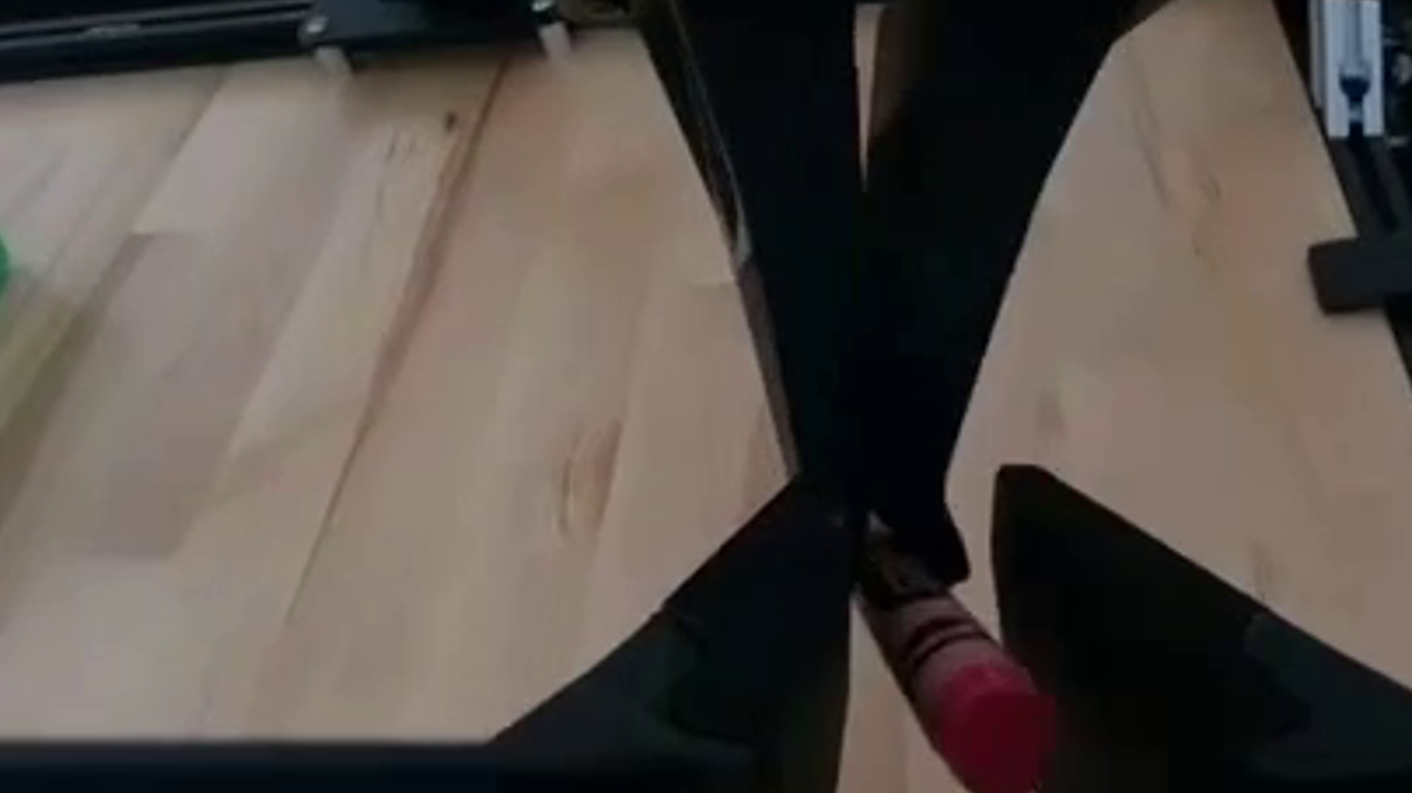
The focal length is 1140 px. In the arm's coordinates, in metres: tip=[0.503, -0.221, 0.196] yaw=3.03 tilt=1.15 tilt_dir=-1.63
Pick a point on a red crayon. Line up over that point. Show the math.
Red crayon: pixel (983, 707)
Going straight down, the gripper lands at: (945, 533)
Gap right in the picture ≈ 0.002 m
Gap up in the picture ≈ -0.028 m
Picture right, in the arm's axes = (cos(yaw), sin(yaw)) = (cos(3.03), sin(3.03)) = (-0.994, 0.111)
Picture up, in the arm's axes = (-sin(yaw), cos(yaw)) = (-0.111, -0.994)
Move = gap right · picture right + gap up · picture up = 0.002 · (-0.994, 0.111) + (-0.028) · (-0.111, -0.994) = (0.001, 0.028) m
Target = tip + move = (0.503, -0.221) + (0.001, 0.028) = (0.504, -0.193) m
Distance to move = √(0.001² + 0.028²) = 0.028 m
Lined up already (within 0.02 m)? 0.028 ≥ 0.02, so no
